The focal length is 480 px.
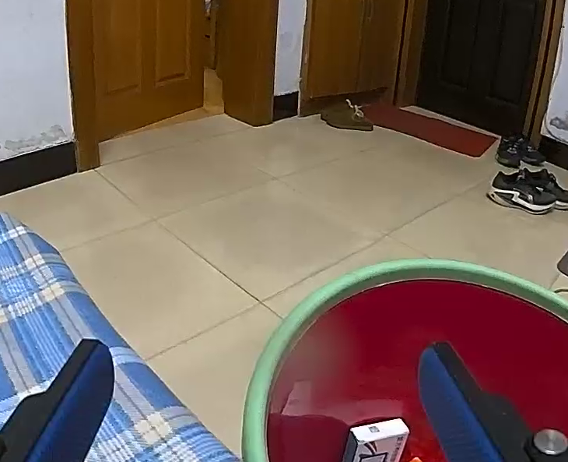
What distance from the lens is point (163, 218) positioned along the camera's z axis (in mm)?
1440

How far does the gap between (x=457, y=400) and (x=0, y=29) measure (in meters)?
1.638

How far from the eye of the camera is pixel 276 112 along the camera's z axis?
7.635 ft

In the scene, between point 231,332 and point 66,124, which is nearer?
point 231,332

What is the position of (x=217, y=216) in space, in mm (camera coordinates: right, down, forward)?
(-206, -43, 1476)

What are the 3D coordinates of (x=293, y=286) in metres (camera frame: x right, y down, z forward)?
(0.025, 0.139, 1.204)

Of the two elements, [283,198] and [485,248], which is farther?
[283,198]

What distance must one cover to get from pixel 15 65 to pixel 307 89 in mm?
1443

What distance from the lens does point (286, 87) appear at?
90.22 inches

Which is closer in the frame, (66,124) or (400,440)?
(400,440)

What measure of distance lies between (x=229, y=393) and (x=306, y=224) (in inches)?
27.35

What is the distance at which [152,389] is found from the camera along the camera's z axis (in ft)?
0.659

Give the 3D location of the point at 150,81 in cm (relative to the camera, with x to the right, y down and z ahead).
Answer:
(-61.6, -69.0, 208.4)

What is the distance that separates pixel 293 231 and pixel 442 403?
1341 millimetres

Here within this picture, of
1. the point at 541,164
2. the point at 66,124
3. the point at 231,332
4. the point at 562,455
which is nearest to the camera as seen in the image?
the point at 562,455

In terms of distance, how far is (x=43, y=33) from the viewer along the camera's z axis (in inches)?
53.48

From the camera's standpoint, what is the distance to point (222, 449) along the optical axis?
176mm

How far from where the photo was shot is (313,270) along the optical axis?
1.271 meters

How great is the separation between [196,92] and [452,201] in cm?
139.3

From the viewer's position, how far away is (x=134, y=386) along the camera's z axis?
0.200m

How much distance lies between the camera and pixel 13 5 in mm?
1238

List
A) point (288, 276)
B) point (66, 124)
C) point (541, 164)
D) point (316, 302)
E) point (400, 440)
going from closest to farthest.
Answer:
point (316, 302), point (400, 440), point (288, 276), point (66, 124), point (541, 164)

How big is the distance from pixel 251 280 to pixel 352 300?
0.928m
